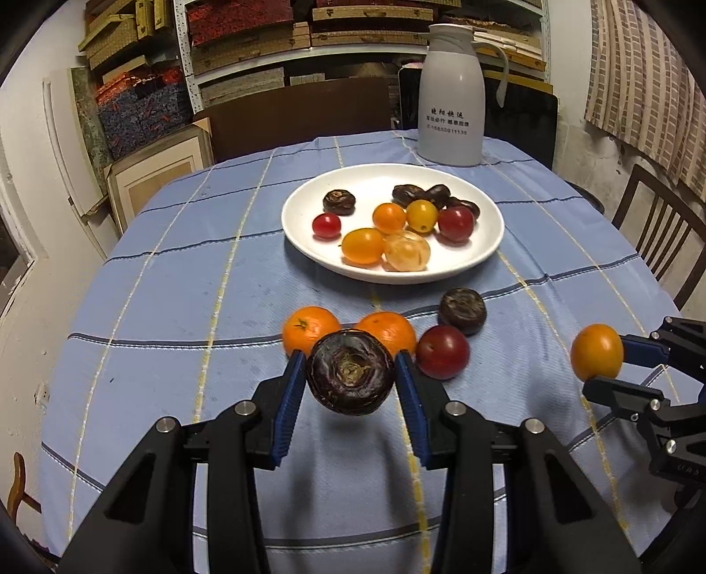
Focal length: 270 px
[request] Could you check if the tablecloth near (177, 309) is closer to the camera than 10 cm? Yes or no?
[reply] No.
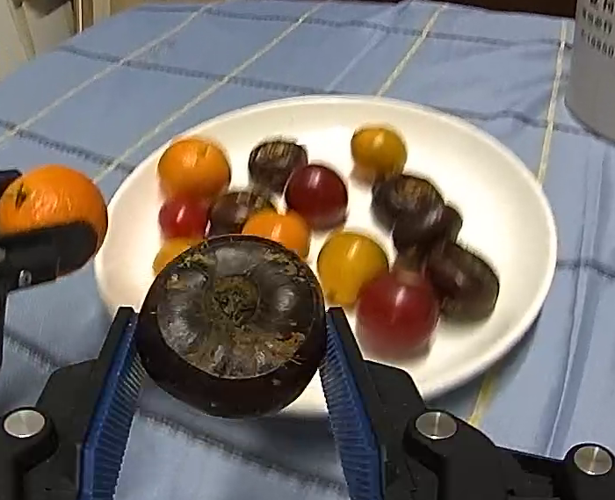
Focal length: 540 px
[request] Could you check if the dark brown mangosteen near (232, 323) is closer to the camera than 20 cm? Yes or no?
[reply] Yes.
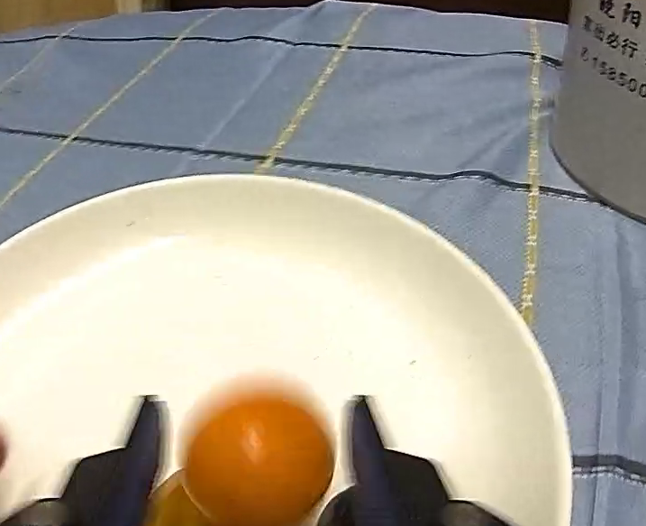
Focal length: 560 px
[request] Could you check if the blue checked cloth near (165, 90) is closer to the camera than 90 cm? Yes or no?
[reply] Yes.
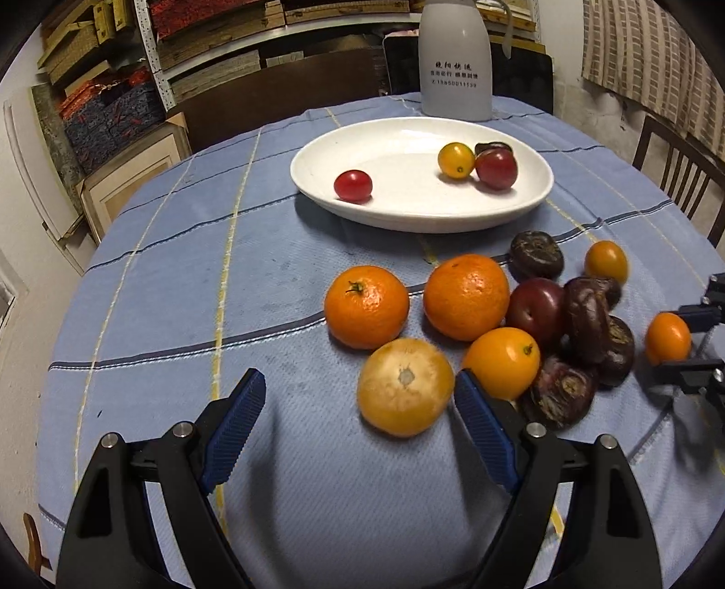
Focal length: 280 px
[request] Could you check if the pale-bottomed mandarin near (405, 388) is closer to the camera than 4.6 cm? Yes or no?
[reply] No.
